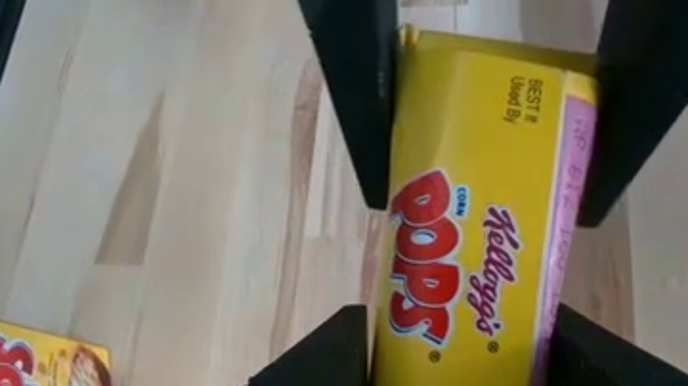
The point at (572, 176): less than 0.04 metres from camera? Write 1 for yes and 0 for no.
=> 0
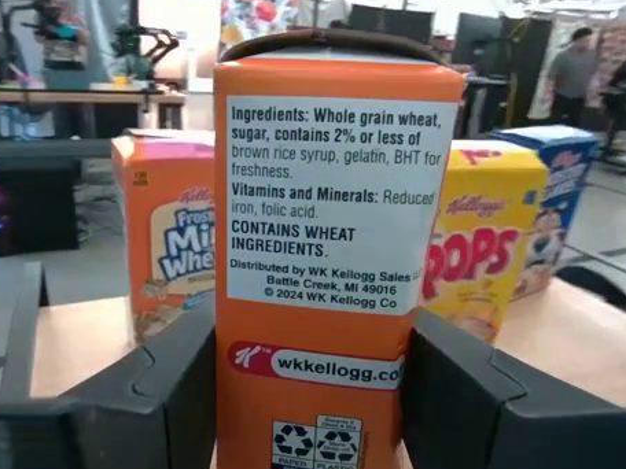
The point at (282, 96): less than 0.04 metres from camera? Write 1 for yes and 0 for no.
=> 0
